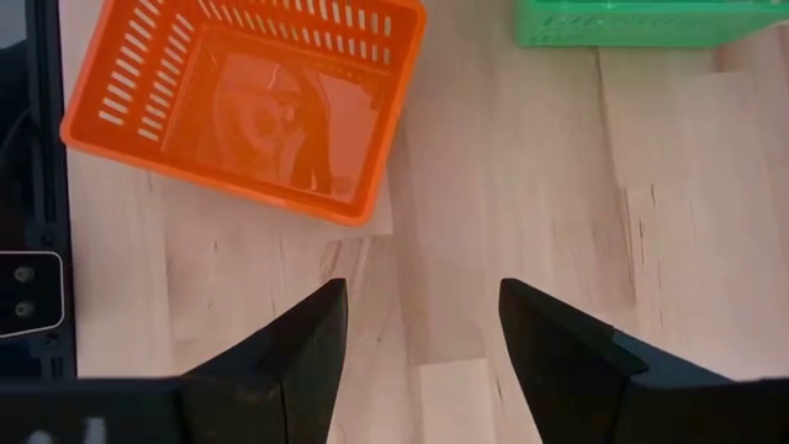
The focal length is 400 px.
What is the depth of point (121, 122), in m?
0.207
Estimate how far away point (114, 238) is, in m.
0.234
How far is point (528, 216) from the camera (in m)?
0.236
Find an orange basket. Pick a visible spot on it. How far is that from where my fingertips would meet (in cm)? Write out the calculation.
Where the fingertips would meet: at (433, 293), depth ≈ 10.9 cm
Orange basket: at (247, 111), depth ≈ 23.9 cm
Ahead = object depth − fingertip depth = 23.9 − 10.9 = 13.0 cm
Right of the fingertips ≈ -9.8 cm
Down from the fingertips ≈ -8.6 cm
Distance = √(ahead² + right² + down²) = √(13.0² + (-9.8)² + (-8.6)²) = 18.4 cm
